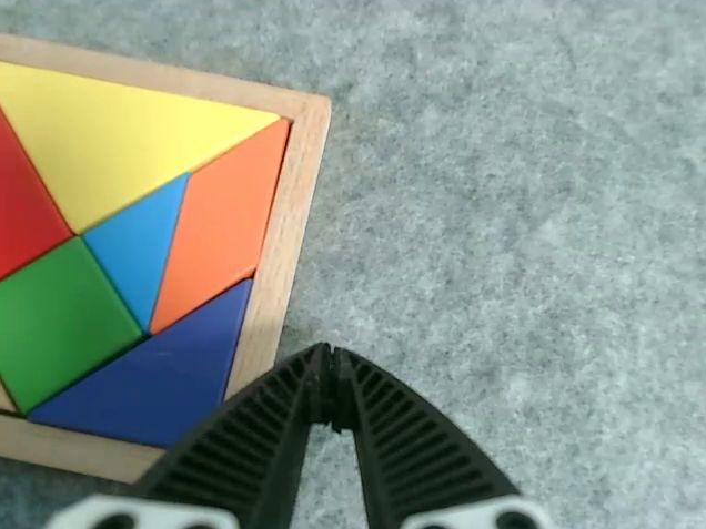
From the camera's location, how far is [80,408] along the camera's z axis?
0.132m

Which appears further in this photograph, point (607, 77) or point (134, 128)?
point (607, 77)

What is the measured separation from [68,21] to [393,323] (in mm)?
150

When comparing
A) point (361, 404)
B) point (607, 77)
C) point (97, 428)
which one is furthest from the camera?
point (607, 77)

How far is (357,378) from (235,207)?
6.6 cm

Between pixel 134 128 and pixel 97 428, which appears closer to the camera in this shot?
pixel 97 428

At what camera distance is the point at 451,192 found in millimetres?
159

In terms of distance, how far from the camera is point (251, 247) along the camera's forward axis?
145mm

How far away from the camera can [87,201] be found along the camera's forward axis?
0.478 feet

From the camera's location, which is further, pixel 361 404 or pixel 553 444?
pixel 553 444

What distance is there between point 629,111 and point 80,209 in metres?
0.178

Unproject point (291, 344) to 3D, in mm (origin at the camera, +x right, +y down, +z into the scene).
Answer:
(-18, 23, 147)

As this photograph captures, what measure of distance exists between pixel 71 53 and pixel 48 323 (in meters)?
0.085

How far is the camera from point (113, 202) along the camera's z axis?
0.146 meters

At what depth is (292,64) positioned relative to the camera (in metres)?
0.171

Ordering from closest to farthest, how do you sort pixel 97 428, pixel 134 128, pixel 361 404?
pixel 361 404 → pixel 97 428 → pixel 134 128

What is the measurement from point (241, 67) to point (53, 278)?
0.290 ft

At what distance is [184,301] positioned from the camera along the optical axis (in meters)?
0.140

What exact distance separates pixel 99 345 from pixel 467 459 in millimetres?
101

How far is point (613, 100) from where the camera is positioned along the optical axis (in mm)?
170

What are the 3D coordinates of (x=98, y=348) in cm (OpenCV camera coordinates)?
(-6.8, 2.2, 13.5)

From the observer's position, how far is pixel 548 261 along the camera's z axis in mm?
154

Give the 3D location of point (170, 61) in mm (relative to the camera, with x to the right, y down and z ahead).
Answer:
(-61, -68, 169)
